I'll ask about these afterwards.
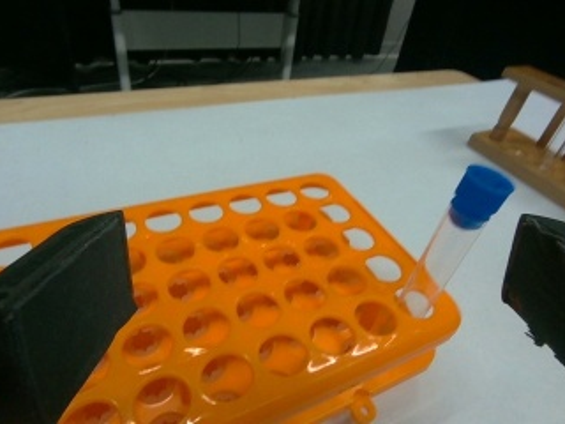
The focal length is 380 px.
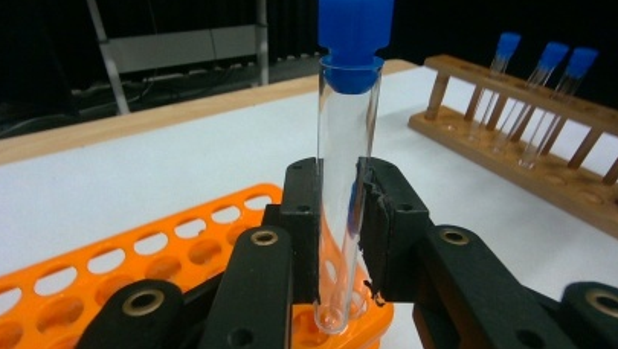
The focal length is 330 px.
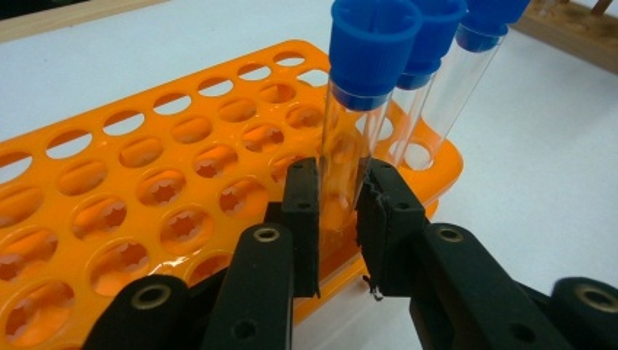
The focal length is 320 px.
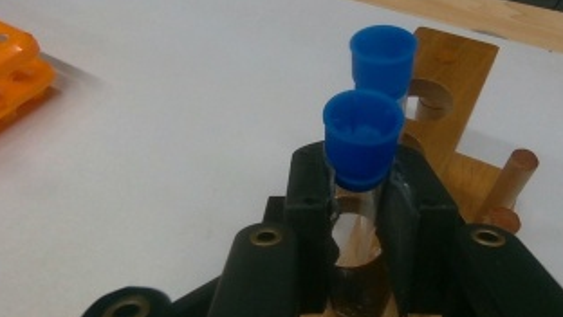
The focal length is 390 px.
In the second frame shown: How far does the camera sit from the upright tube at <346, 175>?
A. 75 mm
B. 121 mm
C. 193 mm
A
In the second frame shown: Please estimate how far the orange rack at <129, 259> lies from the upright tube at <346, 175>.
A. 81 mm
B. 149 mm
B
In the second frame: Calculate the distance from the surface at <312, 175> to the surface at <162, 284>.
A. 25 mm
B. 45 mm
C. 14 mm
B
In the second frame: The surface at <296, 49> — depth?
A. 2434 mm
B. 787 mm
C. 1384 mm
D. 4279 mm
A
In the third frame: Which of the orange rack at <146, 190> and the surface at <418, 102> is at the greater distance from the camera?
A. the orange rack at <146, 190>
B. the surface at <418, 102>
A
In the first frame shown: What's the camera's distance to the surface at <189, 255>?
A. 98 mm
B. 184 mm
B
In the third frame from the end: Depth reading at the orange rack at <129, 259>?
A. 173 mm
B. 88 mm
A
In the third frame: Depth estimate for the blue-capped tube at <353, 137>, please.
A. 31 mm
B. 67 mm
B
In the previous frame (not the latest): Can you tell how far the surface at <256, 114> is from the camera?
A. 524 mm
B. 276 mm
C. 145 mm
C
